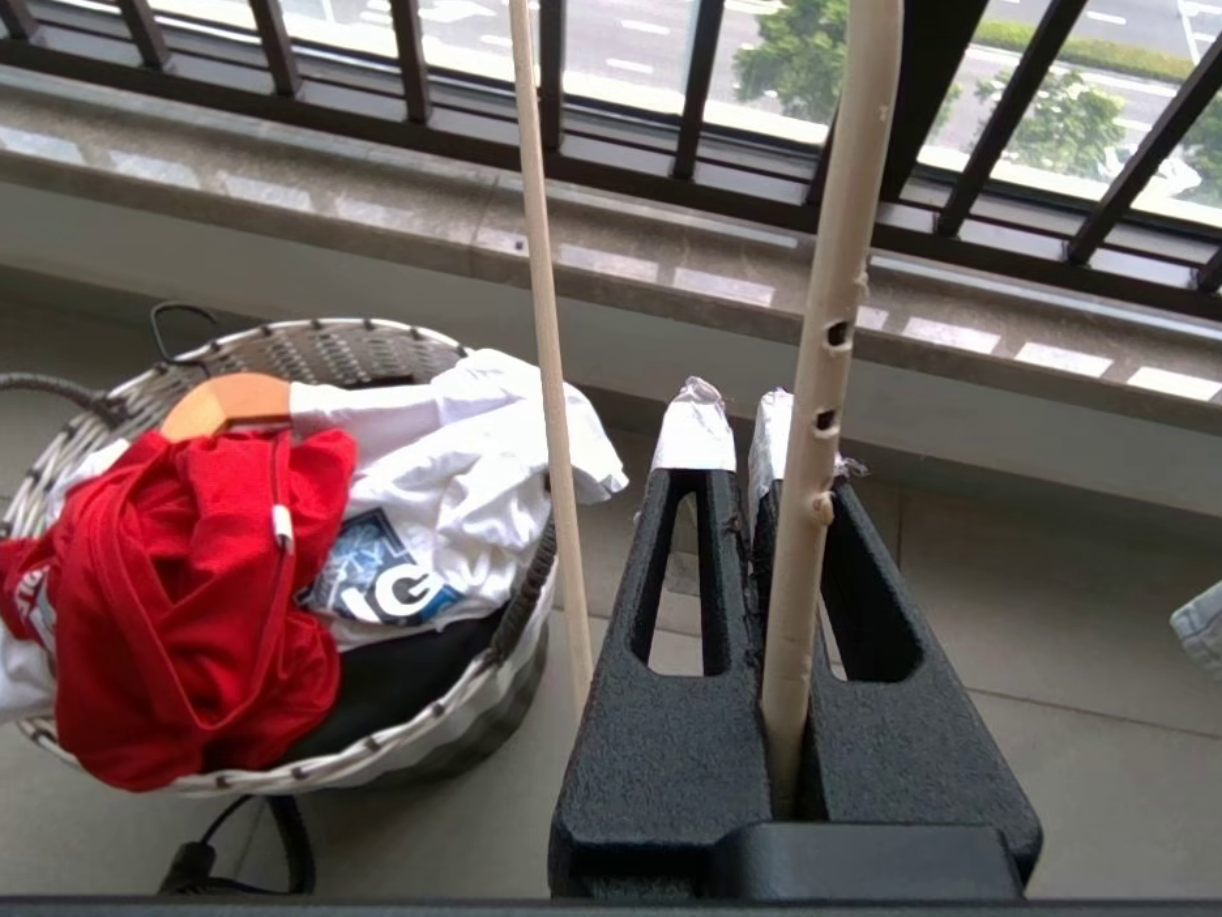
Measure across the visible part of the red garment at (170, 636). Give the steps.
Actual span ≈ 19.7 cm
Endpoints: (168, 441), (173, 778)
Apparent span = sqrt((173 - 168)^2 + (778 - 441)^2) = 337 px
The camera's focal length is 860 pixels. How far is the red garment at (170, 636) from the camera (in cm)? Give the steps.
Distance from the camera = focal length * actual span / apparent span = 860 * 19.7 / 337 = 50.3 cm
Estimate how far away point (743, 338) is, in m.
0.823
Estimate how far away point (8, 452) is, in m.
0.926
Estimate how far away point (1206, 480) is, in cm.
88.6
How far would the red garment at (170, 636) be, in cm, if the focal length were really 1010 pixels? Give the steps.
Distance from the camera = focal length * actual span / apparent span = 1010 * 19.7 / 337 = 59.0 cm
